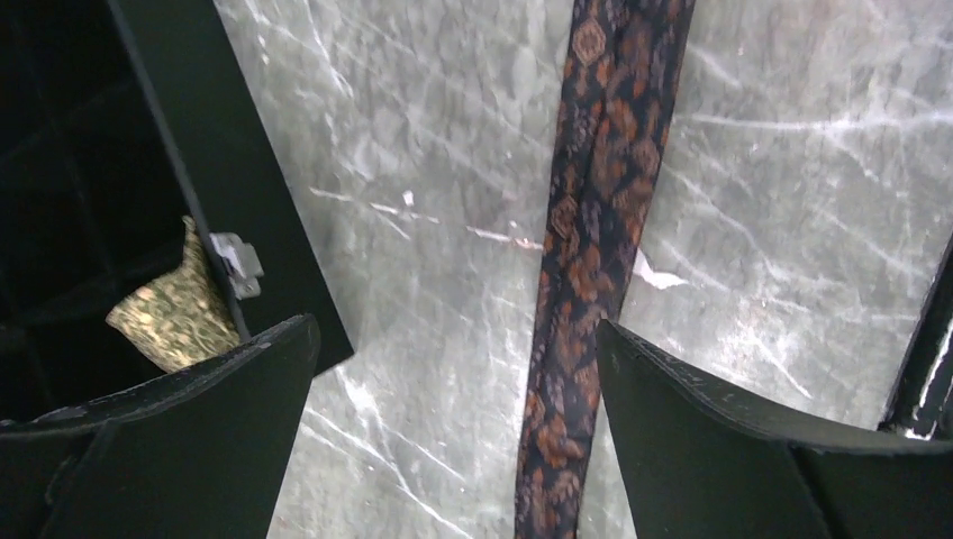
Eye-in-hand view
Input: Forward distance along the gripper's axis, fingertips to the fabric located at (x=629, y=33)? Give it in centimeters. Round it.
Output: The approach depth from the fingertips to the fabric located at (x=629, y=33) is about 16 cm.
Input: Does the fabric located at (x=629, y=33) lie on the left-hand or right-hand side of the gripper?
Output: Relative to the gripper, the fabric located at (x=629, y=33) is on the right.
